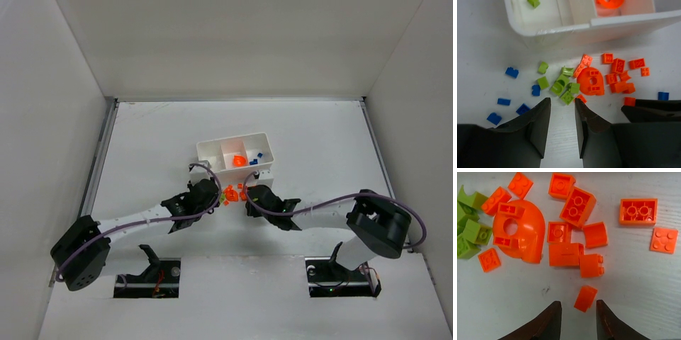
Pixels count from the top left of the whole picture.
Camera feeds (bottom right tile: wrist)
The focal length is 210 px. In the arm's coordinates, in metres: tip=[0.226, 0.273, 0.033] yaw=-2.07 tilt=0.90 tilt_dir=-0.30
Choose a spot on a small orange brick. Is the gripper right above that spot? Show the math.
Small orange brick: pixel (585, 298)
Spot straight below the gripper: (578, 304)
Offset right in the picture ≈ 0.005 m
Offset up in the picture ≈ 0.005 m
Picture right, in the arm's axes = (cos(yaw), sin(yaw)) = (cos(-2.07), sin(-2.07)) = (-0.479, -0.878)
Picture up, in the arm's axes = (-sin(yaw), cos(yaw)) = (0.878, -0.479)
Move = offset right * picture right + offset up * picture up = 0.005 * (-0.479, -0.878) + 0.005 * (0.878, -0.479) = (0.002, -0.007) m
Goal = tip + move = (0.226, 0.273) + (0.002, -0.007) = (0.228, 0.266) m
Length of the move = sqrt(0.002^2 + (-0.007)^2) = 0.007 m
Lined up (within 0.02 m)? 0.007 < 0.02, so yes
